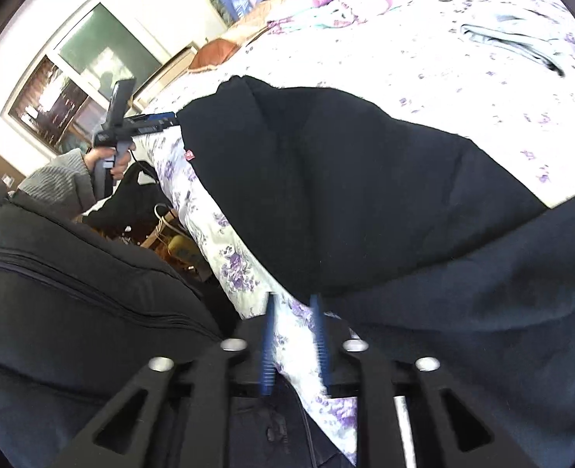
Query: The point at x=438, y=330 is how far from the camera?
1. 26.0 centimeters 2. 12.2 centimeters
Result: 2.
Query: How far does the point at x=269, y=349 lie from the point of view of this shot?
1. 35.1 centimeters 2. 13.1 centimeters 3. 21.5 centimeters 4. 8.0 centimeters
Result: 4.
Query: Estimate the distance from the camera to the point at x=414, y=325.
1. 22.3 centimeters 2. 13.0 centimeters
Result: 2.
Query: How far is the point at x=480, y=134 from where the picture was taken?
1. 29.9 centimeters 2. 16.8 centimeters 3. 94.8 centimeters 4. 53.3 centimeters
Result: 2.
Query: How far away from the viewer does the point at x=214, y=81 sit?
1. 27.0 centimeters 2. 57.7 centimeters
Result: 2.
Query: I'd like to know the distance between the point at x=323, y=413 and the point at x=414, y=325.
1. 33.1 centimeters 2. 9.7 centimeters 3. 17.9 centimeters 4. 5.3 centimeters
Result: 2.
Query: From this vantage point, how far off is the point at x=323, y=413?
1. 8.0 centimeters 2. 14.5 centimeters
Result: 2.
